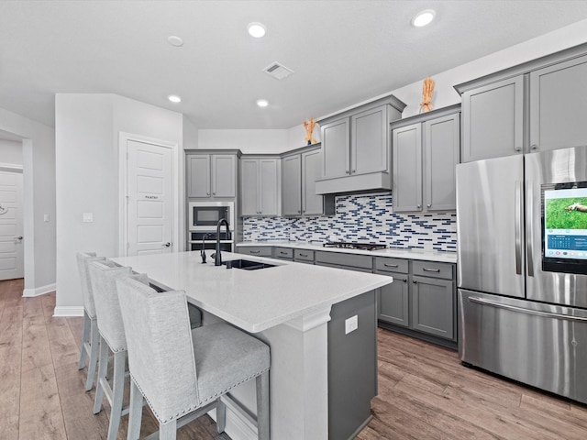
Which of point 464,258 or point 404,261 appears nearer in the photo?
point 464,258

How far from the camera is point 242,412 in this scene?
153cm

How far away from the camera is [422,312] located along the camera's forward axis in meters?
2.86

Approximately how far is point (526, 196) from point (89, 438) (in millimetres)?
3224

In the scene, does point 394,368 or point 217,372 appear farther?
point 394,368

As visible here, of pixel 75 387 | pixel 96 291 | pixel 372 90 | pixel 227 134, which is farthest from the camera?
pixel 227 134

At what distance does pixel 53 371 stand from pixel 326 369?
242 centimetres

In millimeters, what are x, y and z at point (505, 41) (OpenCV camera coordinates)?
(1992, -1674, 2654)

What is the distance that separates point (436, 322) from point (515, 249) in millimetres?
1050

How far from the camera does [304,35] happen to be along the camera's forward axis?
2.54m

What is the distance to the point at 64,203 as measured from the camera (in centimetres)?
372

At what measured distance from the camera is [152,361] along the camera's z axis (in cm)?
104

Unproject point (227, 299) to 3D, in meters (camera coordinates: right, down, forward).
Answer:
(-0.30, 0.36, 1.28)

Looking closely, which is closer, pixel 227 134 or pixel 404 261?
pixel 404 261

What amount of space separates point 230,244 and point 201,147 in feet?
6.40

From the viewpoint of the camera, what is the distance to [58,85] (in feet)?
11.5

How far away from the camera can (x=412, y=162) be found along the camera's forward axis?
3166 millimetres

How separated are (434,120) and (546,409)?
2563 millimetres

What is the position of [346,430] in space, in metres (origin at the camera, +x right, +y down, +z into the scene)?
(0.28, 1.14, 1.53)

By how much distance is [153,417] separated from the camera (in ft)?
5.92

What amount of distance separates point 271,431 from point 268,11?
2.83 metres

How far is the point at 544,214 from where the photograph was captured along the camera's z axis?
78.4 inches

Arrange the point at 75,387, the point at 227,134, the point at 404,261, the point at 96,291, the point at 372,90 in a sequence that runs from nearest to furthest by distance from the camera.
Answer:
the point at 96,291
the point at 75,387
the point at 404,261
the point at 372,90
the point at 227,134
